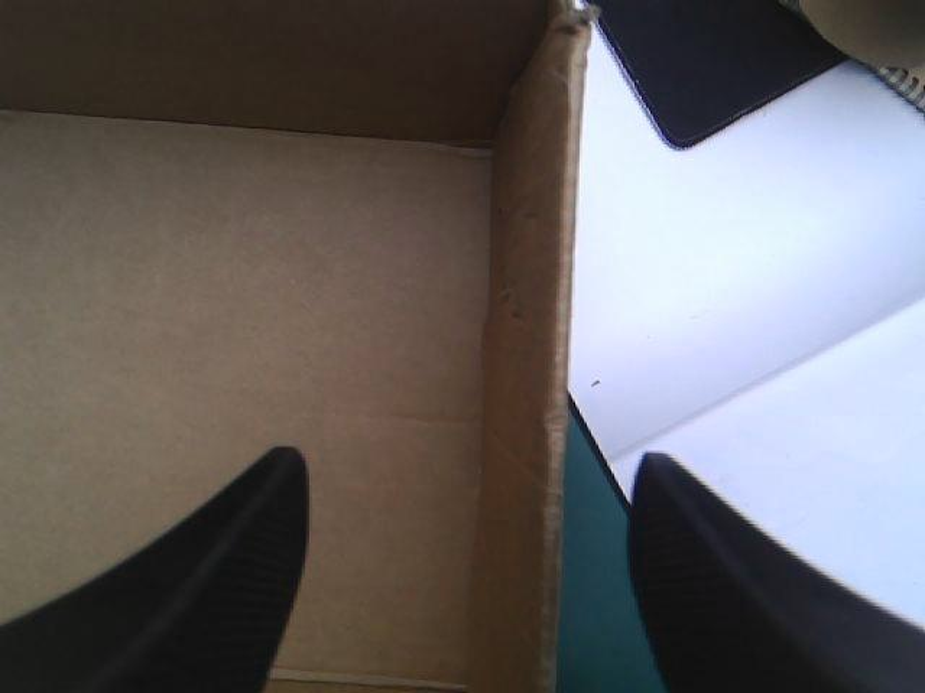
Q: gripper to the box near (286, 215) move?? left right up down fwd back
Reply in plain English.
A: The move is 0.061 metres to the left, 0.018 metres up and 0.137 metres forward.
